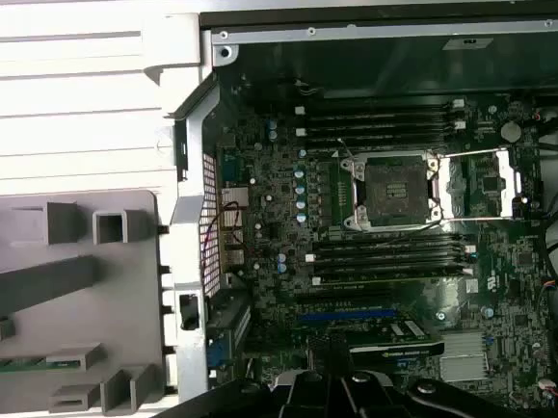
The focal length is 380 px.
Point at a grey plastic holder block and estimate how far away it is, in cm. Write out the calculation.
Location: (125, 225)
Opposite edges: (93, 227), (148, 225)
Apparent span = sqrt((148 - 93)**2 + (227 - 225)**2) = 55 px
Real span ~ 5.0 cm
Depth = focal length * real span / apparent span = 380 * 5.0 / 55 = 34.5 cm
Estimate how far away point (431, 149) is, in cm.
36.4
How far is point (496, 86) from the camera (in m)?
0.358
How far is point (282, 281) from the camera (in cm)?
36.0
